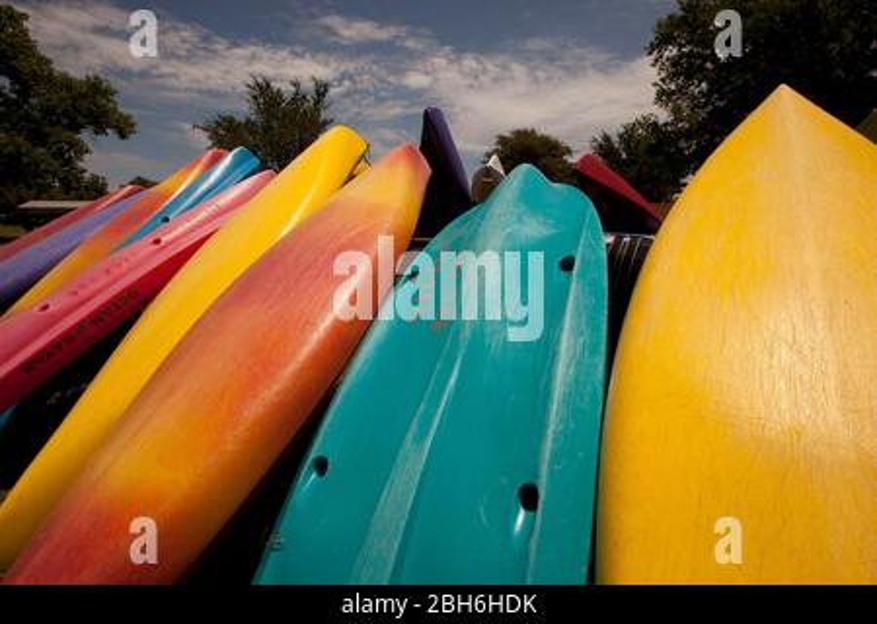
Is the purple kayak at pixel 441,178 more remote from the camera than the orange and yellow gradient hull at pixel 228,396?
Yep.
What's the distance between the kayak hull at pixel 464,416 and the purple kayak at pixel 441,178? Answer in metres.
1.757
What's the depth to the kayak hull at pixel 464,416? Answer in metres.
1.525
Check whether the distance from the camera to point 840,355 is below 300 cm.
Yep.
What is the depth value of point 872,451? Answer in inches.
49.6
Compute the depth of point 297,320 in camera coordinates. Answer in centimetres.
172.7
